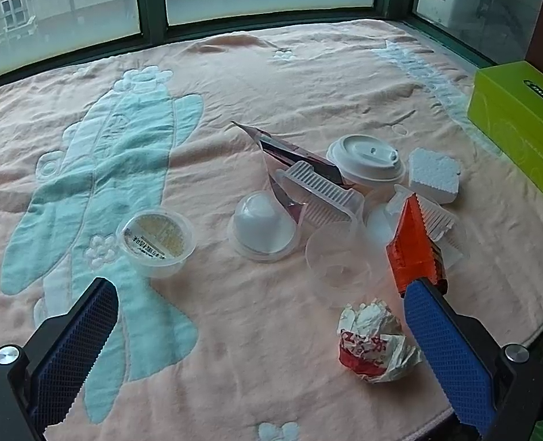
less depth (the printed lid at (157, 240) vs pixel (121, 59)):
the printed lid at (157, 240)
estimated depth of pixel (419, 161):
14.8 inches
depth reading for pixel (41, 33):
20.6 inches
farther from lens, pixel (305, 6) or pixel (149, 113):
pixel (305, 6)
